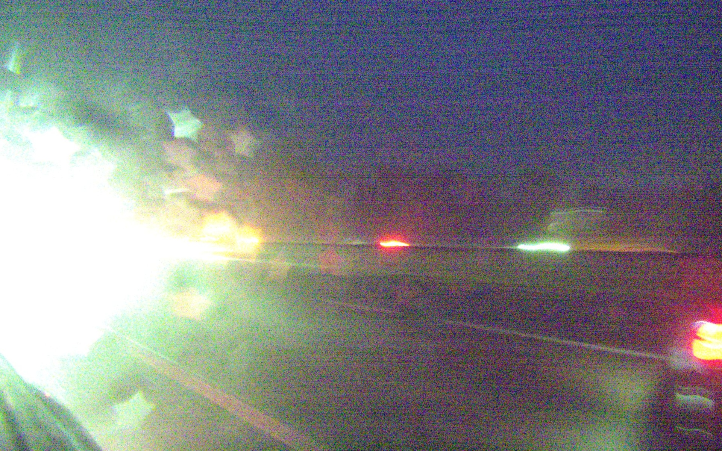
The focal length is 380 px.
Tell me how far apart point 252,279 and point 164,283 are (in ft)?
8.35

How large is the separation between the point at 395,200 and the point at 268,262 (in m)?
57.1

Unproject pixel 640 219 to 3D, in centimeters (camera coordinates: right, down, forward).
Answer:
(1401, -24, 1841)

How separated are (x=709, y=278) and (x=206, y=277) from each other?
12.9 m

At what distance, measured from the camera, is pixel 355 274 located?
12.6m

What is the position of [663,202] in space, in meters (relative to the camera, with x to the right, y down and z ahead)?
(14.76, -1.03, 17.97)

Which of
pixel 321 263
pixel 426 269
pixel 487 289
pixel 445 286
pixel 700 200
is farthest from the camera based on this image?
pixel 700 200

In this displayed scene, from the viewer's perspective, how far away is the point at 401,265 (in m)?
12.2

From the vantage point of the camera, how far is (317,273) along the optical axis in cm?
1297

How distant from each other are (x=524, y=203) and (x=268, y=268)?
34.2 m

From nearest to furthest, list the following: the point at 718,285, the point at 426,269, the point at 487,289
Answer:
the point at 718,285
the point at 487,289
the point at 426,269

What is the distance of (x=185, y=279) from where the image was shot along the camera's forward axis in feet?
38.8

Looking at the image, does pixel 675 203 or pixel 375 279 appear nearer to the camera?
pixel 375 279

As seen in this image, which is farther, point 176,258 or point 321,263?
point 176,258

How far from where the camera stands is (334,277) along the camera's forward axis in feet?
38.2

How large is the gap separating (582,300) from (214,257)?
17.4 meters

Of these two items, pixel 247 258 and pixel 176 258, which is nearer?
pixel 247 258

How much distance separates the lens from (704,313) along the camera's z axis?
2116 mm

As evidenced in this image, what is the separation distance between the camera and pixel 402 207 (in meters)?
71.9

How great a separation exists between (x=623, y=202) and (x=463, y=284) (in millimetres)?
14303

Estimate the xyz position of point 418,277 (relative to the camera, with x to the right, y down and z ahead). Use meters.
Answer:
(1.90, 1.57, 11.37)

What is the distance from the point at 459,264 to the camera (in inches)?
433

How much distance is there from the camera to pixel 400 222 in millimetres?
72457
